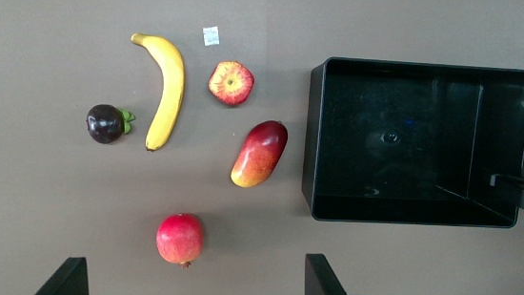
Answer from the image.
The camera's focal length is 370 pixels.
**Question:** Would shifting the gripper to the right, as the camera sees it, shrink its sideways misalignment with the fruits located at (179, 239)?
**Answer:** no

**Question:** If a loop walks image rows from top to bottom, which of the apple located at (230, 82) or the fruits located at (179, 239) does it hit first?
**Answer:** the apple

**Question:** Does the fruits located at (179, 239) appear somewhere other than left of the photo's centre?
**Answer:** no

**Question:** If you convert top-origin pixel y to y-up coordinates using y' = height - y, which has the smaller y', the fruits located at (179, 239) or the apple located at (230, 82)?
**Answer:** the fruits

